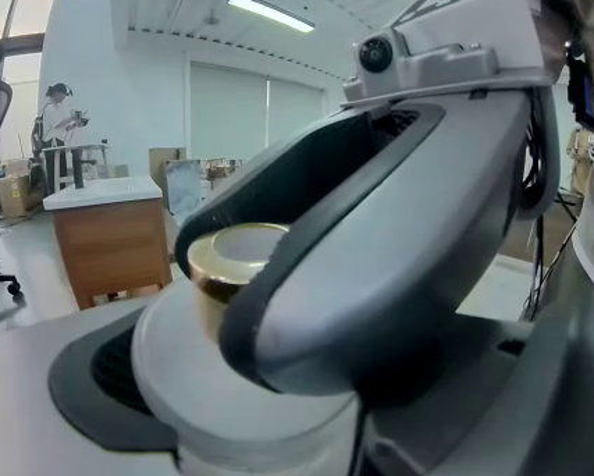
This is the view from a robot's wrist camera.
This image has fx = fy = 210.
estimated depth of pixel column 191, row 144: 10 feet
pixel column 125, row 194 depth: 2 feet
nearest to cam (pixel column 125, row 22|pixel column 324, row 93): pixel column 125, row 22
